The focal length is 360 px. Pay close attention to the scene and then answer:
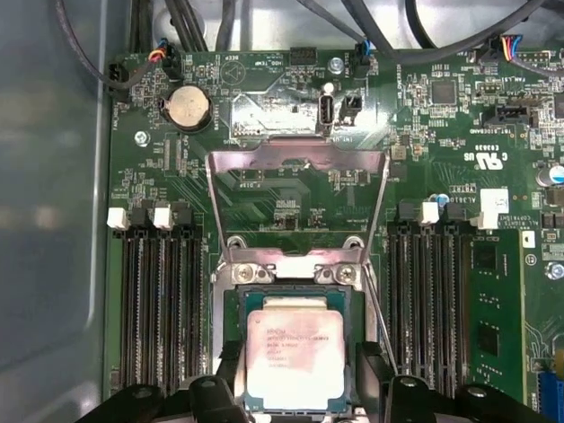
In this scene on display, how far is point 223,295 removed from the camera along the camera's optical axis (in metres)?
0.164

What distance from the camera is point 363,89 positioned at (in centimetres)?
17.3

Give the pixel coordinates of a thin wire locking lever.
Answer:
(377,308)

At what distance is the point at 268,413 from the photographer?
0.512ft

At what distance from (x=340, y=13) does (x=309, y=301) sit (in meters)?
0.150

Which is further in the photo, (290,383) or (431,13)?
(431,13)

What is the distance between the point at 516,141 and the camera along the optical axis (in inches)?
6.65

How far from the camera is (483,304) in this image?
148 mm

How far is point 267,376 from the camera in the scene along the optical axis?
0.155 m

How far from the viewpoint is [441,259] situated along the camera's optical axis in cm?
16.2

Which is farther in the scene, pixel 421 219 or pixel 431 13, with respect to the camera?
pixel 431 13

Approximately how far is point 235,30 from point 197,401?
17.9 cm

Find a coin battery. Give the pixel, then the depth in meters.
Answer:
(189, 107), 0.169 meters

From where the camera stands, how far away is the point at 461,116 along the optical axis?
171mm

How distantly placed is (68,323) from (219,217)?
0.077 meters

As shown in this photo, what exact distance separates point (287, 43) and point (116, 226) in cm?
12.7

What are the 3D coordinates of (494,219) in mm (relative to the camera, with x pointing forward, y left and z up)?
(145, -87, -3)

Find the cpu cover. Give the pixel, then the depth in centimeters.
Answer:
[296, 158], 17.1 centimeters

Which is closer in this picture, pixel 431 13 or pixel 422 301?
pixel 422 301

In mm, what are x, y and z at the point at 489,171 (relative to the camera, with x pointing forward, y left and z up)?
(168, -98, 19)
